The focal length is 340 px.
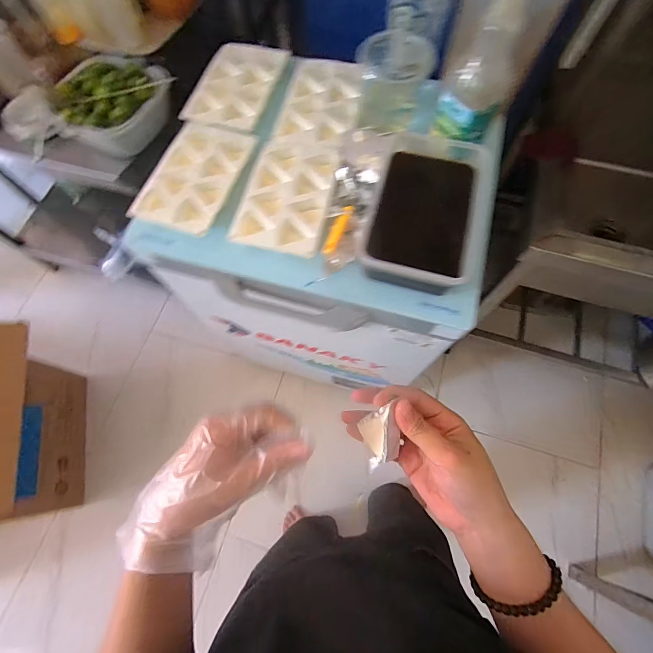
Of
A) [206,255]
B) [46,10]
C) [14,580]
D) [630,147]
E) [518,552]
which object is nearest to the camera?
[518,552]

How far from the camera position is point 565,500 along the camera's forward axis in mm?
1142

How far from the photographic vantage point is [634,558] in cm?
109.4

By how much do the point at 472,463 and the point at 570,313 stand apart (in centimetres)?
112.7

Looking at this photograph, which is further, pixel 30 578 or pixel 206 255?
pixel 30 578

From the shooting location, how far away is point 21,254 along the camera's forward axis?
1431 mm

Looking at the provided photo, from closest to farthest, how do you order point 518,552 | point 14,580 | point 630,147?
point 518,552, point 630,147, point 14,580

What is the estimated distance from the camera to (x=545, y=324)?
1185mm

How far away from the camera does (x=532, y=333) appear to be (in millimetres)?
1209

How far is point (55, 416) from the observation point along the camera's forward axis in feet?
3.658

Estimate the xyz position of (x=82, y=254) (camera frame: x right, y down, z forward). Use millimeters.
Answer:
(-1102, -326, 1559)

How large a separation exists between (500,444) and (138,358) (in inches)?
54.38

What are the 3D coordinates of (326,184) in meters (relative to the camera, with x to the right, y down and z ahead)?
(0.000, -0.246, 0.597)

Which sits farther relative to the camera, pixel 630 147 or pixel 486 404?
pixel 486 404

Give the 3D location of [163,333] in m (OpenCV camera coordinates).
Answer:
(-0.648, 0.028, 1.369)

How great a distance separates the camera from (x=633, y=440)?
112.8 centimetres

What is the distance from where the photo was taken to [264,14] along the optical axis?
100.5 cm

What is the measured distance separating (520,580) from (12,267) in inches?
74.72

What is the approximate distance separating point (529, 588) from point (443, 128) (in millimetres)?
621

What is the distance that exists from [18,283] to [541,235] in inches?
74.25

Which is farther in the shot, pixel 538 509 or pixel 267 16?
pixel 538 509

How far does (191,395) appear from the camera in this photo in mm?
1336

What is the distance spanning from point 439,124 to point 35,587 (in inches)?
67.76
